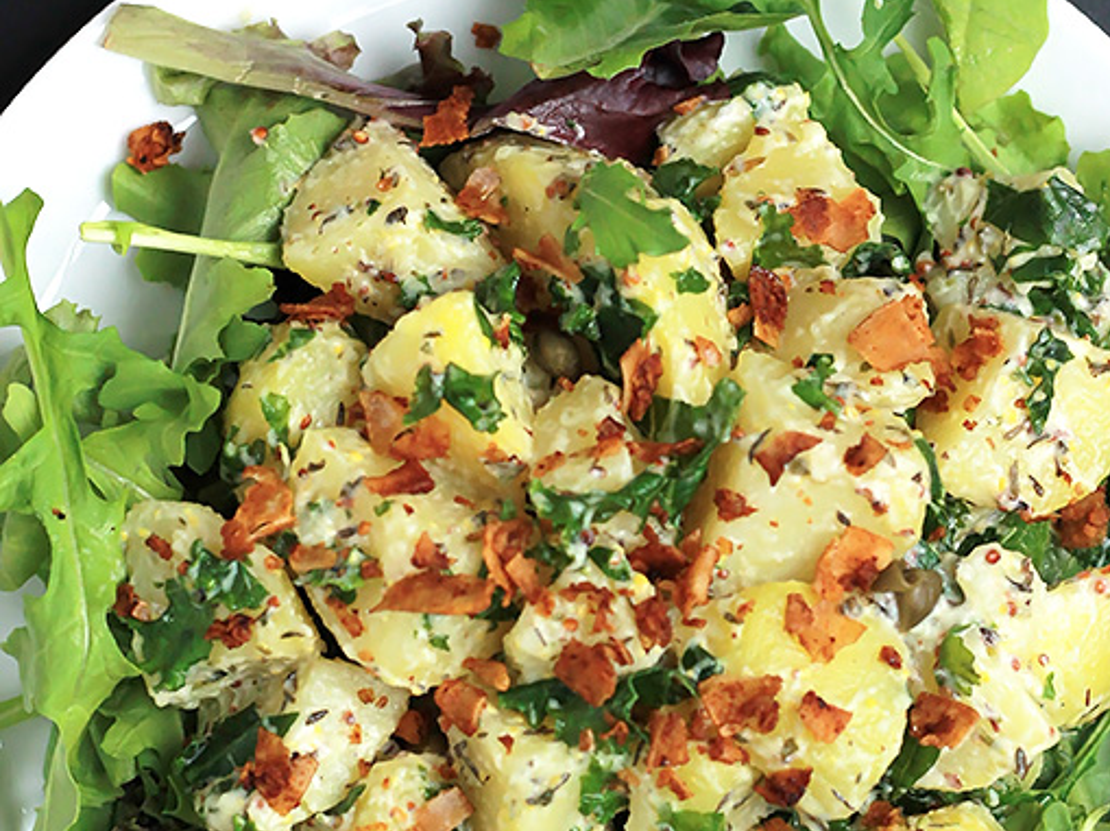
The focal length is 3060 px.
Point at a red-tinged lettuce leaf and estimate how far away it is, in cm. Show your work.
Position in the image: (258, 62)
Edge pixels: (110, 25), (430, 105)
Span in pixels = √((430 - 110)² + (105 - 25)²) = 330 px
Real span ≈ 5.1 cm
Depth = focal length × real span / span in pixels = 3060 × 5.1 / 330 = 47.3 cm
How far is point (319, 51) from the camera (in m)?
0.485
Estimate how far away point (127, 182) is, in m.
0.478
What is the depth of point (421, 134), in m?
0.477
